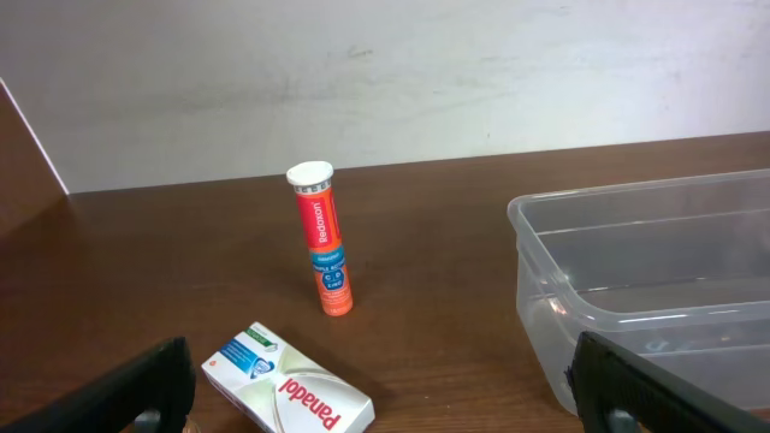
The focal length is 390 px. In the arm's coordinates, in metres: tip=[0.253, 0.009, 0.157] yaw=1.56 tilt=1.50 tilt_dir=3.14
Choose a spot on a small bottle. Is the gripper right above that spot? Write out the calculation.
Small bottle: pixel (308, 175)
Where the gripper would land: below the image
Error right in the image ≈ -0.058 m
Error up in the image ≈ 0.191 m
Image right, in the arm's axes = (cos(yaw), sin(yaw)) = (cos(1.56), sin(1.56)) = (0.011, 1.000)
Image up, in the arm's axes = (-sin(yaw), cos(yaw)) = (-1.000, 0.011)
Move = error right × image right + error up × image up = -0.058 × (0.011, 1.000) + 0.191 × (-1.000, 0.011) = (-0.192, -0.056) m
New position = tip + move = (0.253, 0.009) + (-0.192, -0.056) = (0.061, -0.047) m
Length of the move = √((-0.192)² + (-0.056)²) = 0.200 m
Lined up (within 0.02 m)? 0.200 ≥ 0.02, so no
